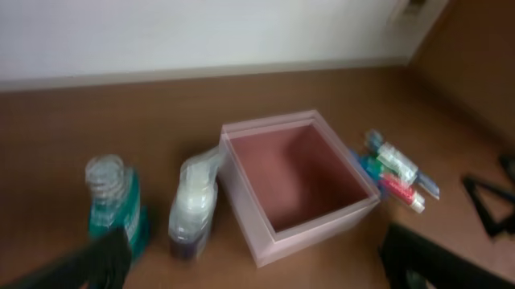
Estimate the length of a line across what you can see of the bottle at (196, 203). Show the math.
Real size ≈ 4.3 cm
Edges: (175, 199), (214, 207)
Apparent size = sqrt((214 - 175)^2 + (207 - 199)^2) = 40 px
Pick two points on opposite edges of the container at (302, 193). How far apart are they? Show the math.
Real size ≈ 22.1 cm
Edges: (229, 201), (349, 150)
Apparent size = sqrt((349 - 229)^2 + (201 - 150)^2) = 130 px
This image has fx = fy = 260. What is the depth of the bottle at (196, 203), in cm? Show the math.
Distance from the camera = focal length * real size / apparent size = 260 * 4.3 / 40 = 27.9 cm
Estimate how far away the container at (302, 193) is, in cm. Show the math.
Distance from the camera = focal length * real size / apparent size = 260 * 22.1 / 130 = 44.2 cm
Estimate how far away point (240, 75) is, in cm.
67.4
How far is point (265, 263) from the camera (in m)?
0.381
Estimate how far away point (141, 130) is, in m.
0.490
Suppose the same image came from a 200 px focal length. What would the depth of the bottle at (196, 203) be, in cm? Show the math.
Distance from the camera = focal length * real size / apparent size = 200 * 4.3 / 40 = 21.5 cm
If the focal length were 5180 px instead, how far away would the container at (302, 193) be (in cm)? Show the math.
Distance from the camera = focal length * real size / apparent size = 5180 * 22.1 / 130 = 880.6 cm
